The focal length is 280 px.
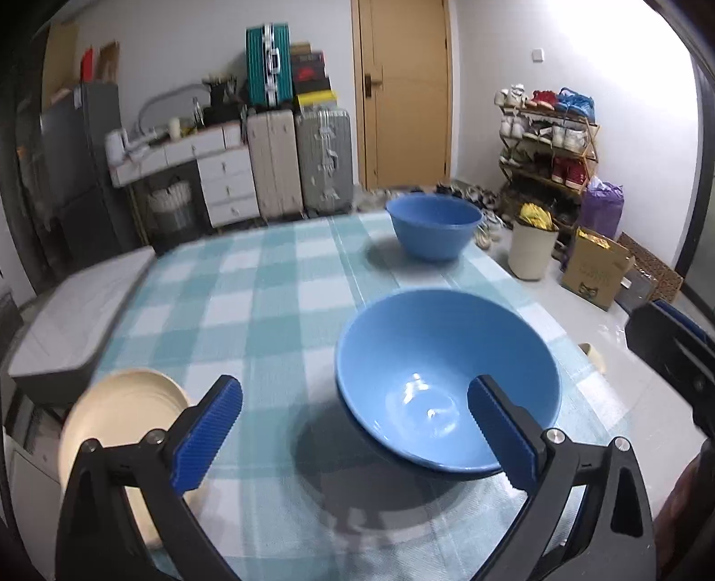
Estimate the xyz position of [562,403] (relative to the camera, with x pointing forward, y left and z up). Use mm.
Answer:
(227, -228, -123)

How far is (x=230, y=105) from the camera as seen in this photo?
4.266 feet

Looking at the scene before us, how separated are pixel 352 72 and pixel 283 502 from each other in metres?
2.469

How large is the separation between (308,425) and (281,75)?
1.835m

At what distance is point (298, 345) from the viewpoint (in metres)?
0.325

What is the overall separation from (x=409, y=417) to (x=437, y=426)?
0.027m

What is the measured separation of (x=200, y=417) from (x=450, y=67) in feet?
9.517

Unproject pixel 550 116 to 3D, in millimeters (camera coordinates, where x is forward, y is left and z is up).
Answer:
(1089, -1133, 1027)

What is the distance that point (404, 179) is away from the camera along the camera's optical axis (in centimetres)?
242.0

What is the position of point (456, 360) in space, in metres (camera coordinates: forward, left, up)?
(0.251, -0.096, -0.067)

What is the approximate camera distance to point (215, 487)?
0.579 ft

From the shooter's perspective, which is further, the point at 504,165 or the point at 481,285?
the point at 504,165

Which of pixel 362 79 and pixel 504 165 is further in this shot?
pixel 362 79

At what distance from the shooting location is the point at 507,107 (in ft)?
4.373

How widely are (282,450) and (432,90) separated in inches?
107.22

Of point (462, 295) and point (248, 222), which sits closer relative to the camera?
point (462, 295)

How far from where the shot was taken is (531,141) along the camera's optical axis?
124.0cm

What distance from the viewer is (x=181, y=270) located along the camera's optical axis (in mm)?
488

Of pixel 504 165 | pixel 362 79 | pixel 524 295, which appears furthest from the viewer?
pixel 362 79

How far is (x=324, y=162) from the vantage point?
1.633m

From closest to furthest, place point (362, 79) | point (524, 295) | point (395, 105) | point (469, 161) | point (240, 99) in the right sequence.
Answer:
point (524, 295), point (240, 99), point (362, 79), point (395, 105), point (469, 161)

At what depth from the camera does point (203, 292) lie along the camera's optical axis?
42.4cm

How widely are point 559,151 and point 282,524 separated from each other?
1.816 meters
